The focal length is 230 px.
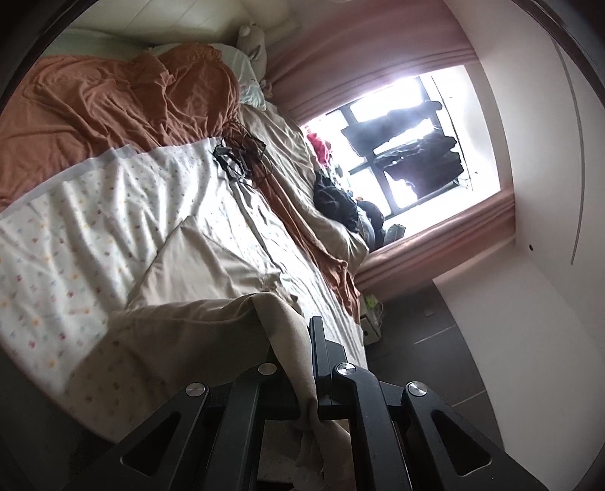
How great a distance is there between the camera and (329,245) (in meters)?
1.336

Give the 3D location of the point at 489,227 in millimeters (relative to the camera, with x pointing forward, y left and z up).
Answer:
(1753, -1849, 349)

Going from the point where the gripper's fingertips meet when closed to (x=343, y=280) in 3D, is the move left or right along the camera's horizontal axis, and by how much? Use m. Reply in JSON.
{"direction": "right", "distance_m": 0.234}

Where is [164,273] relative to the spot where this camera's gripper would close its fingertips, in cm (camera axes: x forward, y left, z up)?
(19.4, 22.1, 1.7)

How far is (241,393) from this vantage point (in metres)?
0.067

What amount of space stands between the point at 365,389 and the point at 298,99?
1772 mm

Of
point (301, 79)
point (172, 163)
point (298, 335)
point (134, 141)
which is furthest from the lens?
point (301, 79)

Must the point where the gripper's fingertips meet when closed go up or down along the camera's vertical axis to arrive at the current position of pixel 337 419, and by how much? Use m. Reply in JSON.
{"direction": "down", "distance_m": 0.022}

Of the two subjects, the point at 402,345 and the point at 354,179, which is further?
the point at 354,179

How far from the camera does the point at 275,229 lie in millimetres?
907

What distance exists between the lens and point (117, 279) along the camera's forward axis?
0.241 m

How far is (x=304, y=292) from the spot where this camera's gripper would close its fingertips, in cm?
76.8

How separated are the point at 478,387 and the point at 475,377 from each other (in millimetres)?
97

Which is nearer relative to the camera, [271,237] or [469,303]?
[271,237]

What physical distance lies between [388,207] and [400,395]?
3052mm

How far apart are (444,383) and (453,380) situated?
3.11 inches

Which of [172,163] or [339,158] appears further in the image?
[339,158]

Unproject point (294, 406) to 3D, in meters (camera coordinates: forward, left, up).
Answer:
(0.069, 0.003, -0.050)

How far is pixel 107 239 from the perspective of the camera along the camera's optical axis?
0.245 m

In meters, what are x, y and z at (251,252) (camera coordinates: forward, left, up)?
(0.666, 0.150, 0.028)

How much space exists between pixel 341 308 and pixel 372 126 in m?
1.643

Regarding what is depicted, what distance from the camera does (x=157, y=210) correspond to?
1.199 feet

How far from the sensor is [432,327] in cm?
192.1

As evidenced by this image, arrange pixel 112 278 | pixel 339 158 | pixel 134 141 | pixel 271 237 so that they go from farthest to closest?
pixel 339 158 > pixel 271 237 > pixel 134 141 > pixel 112 278

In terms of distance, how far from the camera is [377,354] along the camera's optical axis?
2.033 meters

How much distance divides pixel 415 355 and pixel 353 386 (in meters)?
2.164

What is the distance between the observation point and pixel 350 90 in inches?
51.24
